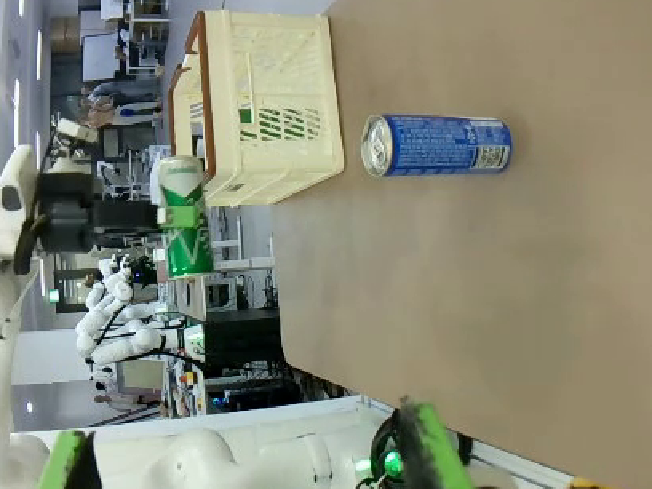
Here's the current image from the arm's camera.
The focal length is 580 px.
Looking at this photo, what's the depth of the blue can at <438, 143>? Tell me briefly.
The camera is 19.0 inches from the blue can at <438, 143>.
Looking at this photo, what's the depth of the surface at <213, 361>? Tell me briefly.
The camera is 120.8 inches from the surface at <213, 361>.
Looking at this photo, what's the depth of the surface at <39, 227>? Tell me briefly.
The camera is 21.1 inches from the surface at <39, 227>.
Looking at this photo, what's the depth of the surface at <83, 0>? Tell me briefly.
The camera is 199.2 inches from the surface at <83, 0>.
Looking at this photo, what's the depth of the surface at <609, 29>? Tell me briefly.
The camera is 15.3 inches from the surface at <609, 29>.
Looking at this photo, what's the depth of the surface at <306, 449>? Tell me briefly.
The camera is 38.5 inches from the surface at <306, 449>.
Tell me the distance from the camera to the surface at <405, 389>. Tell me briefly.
28.3 inches from the camera.
